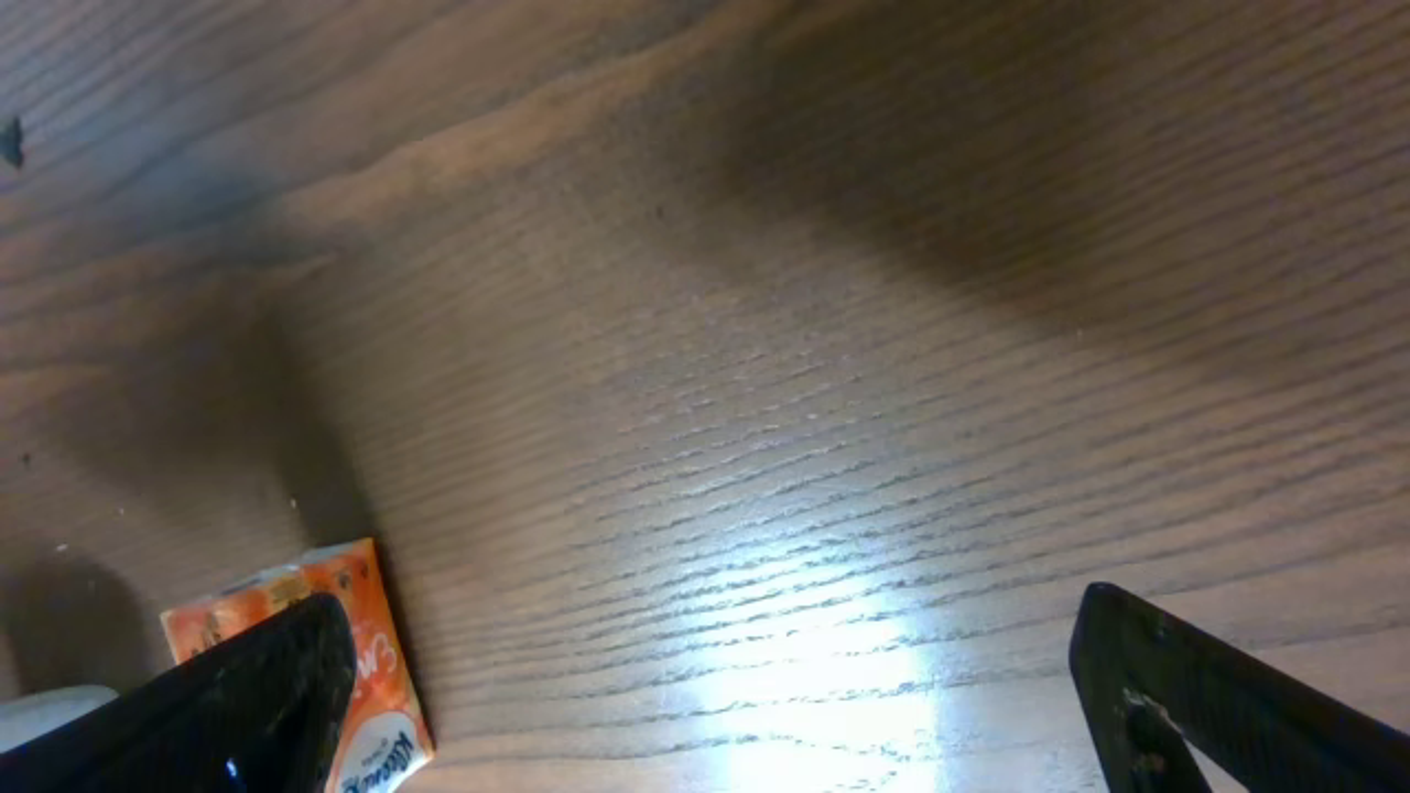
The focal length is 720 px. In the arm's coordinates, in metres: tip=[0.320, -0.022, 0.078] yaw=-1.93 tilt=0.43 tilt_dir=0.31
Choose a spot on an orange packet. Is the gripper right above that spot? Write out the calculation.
Orange packet: at (384, 745)
Spot straight below the gripper: (797, 496)
Offset right in the picture ~ -0.118 m
Offset up in the picture ~ -0.079 m
Picture right, in the arm's axes = (cos(yaw), sin(yaw)) = (cos(-1.93), sin(-1.93)) = (-0.352, -0.936)
Picture up, in the arm's axes = (-sin(yaw), cos(yaw)) = (0.936, -0.352)
Move = offset right * picture right + offset up * picture up = -0.118 * (-0.352, -0.936) + (-0.079) * (0.936, -0.352) = (-0.032, 0.138) m
New position = tip + move = (0.320, -0.022) + (-0.032, 0.138) = (0.288, 0.116) m
Length of the move = sqrt((-0.032)**2 + 0.138**2) = 0.142 m
Lined up (within 0.02 m)? 0.142 >= 0.02, so no
